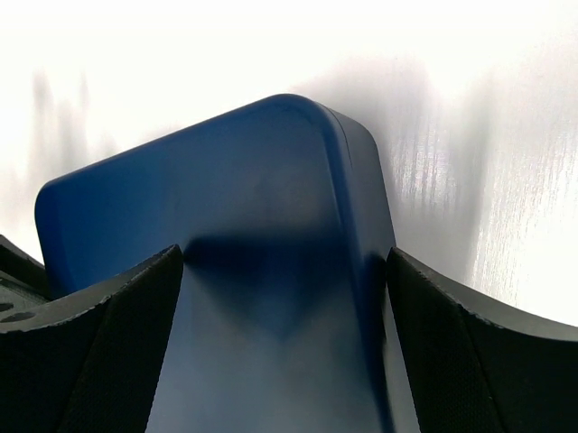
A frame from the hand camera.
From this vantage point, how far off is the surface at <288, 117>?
0.124 m
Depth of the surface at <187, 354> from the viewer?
0.157 m
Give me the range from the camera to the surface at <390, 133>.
0.166 m
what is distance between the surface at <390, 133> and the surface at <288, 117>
0.064 m
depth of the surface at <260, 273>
0.136 m
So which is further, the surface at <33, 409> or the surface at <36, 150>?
the surface at <36, 150>
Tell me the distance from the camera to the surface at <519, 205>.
0.147 m
